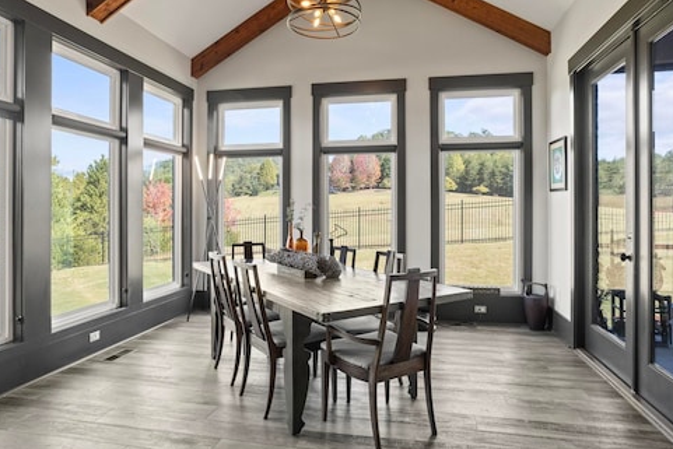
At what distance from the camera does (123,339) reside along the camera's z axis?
468 centimetres

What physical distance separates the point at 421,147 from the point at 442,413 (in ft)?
11.0

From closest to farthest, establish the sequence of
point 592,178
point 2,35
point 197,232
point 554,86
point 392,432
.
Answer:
point 392,432 < point 2,35 < point 592,178 < point 554,86 < point 197,232

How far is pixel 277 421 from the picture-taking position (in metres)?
2.92

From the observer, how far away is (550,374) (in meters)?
3.81

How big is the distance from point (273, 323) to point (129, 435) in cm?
115

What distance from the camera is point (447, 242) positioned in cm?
570

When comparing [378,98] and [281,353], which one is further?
[378,98]

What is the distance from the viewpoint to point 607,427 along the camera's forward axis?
290 centimetres

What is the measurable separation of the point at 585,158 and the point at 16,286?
16.2 ft

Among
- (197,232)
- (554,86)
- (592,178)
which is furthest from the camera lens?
(197,232)

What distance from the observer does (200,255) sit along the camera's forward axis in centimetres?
614

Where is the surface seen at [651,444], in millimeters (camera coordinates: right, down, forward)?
(1769, 1231, 2700)

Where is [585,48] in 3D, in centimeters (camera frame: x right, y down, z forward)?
(217, -154, 404)

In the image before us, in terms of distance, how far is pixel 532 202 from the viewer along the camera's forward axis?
17.8 ft

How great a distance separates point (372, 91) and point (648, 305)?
3688 millimetres

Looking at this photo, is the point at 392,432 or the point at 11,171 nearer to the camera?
the point at 392,432

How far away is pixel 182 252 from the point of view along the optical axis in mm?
5949

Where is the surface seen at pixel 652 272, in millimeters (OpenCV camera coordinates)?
(2096, 312, 3139)

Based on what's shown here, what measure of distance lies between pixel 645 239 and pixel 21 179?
177 inches

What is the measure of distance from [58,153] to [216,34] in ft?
8.65

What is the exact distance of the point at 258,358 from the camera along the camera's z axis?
162 inches

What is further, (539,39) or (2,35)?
(539,39)
